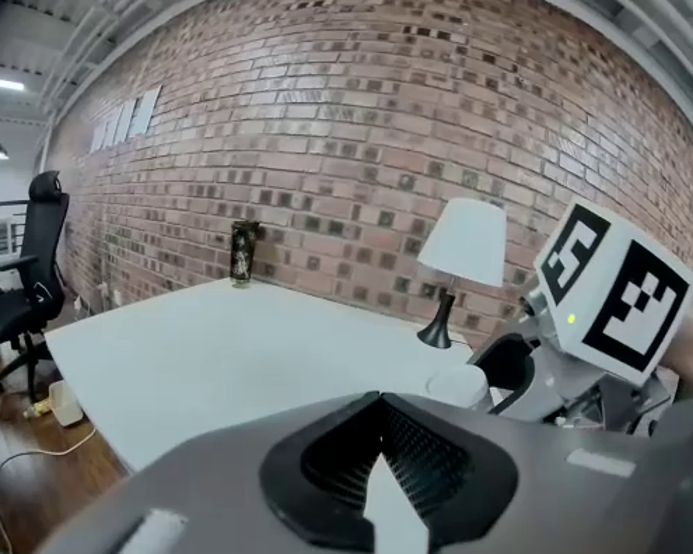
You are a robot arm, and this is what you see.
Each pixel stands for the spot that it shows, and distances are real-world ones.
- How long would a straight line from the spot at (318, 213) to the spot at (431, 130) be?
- 44.0 centimetres
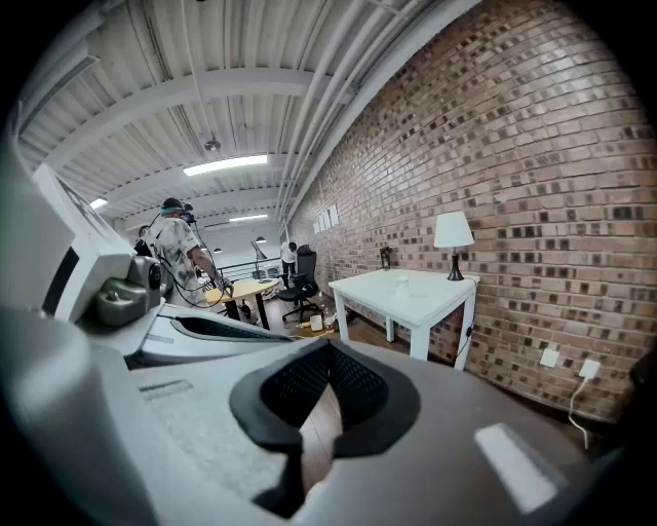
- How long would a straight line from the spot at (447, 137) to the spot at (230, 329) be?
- 128.1 centimetres
